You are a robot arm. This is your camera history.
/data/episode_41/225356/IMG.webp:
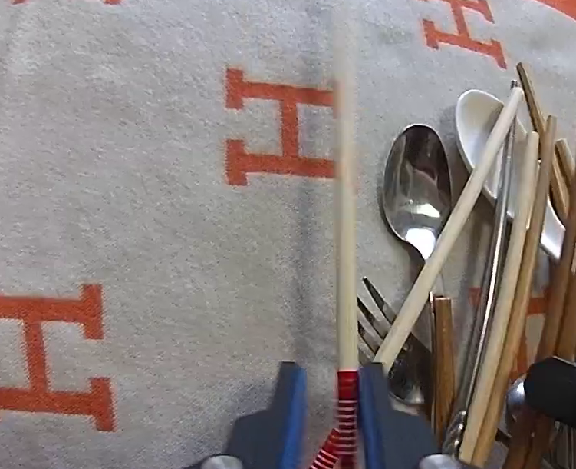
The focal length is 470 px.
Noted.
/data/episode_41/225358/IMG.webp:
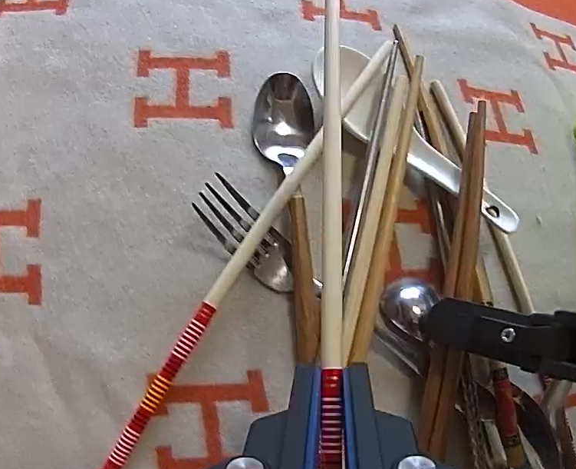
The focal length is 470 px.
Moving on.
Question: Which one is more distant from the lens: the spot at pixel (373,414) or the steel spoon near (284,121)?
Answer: steel spoon near (284,121)

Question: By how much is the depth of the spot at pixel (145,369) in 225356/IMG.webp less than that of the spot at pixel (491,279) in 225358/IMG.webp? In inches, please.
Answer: 3.2

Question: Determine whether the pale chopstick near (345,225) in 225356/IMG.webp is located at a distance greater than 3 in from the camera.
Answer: yes

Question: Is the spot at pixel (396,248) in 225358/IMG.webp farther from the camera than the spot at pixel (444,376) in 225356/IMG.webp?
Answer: yes

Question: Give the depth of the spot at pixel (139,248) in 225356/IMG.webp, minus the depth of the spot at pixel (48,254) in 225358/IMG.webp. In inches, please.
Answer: -1.3

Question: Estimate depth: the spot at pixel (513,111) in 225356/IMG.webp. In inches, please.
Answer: 6.9

